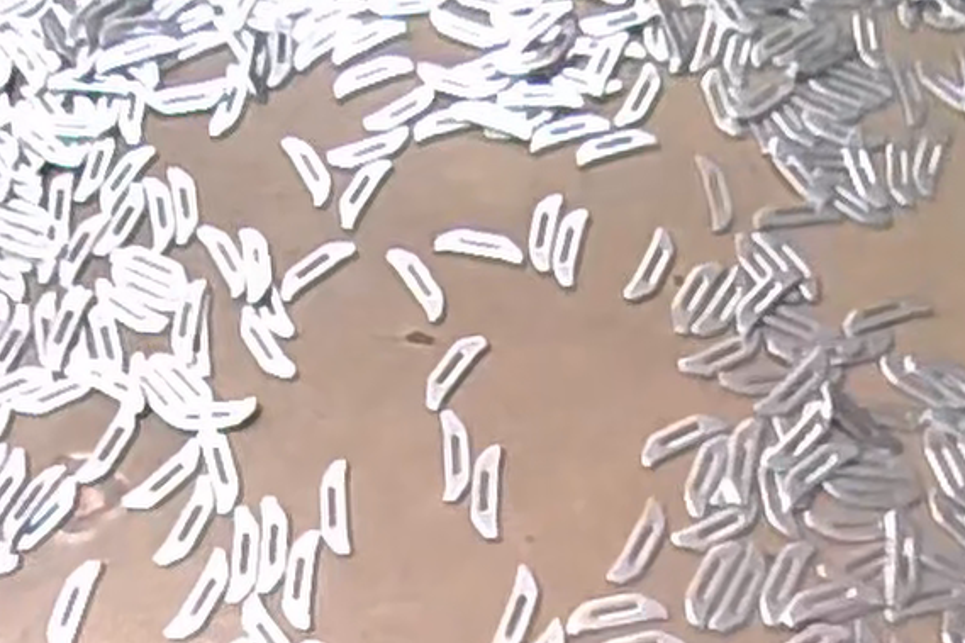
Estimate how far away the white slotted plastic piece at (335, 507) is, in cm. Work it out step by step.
Endpoints: (334, 460), (338, 555)
Real size ≈ 3.4 cm
Size in the image = √((338 − 334)² + (555 − 460)²) = 95 px
Focal length ≈ 1230 px
Depth = focal length × real size ÷ size in the image = 1230 × 3.4 ÷ 95 = 44.0 cm
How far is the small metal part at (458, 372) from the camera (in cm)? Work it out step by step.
Endpoints: (482, 335), (425, 406)
Real size ≈ 3.4 cm
Size in the image = √((482 − 425)² + (406 − 335)²) = 91 px
Depth = focal length × real size ÷ size in the image = 1230 × 3.4 ÷ 91 = 46.0 cm
